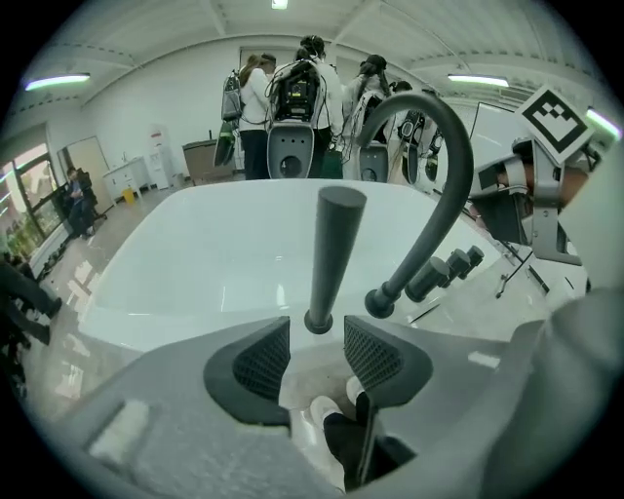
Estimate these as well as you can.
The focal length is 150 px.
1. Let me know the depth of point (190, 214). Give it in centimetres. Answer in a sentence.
The distance between the lens and point (190, 214) is 59.0 cm.
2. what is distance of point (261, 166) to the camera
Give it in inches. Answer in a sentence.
Relative to the camera, point (261, 166) sits at a depth of 48.8 in.
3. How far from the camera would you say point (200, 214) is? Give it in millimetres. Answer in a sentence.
Point (200, 214) has a depth from the camera of 625 mm.
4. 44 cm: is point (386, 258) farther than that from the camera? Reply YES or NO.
YES.
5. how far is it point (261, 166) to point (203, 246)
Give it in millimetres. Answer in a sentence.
Going straight from point (261, 166) to point (203, 246) covers 954 mm.
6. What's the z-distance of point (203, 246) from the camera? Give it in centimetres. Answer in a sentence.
The distance between the lens and point (203, 246) is 65.2 cm.
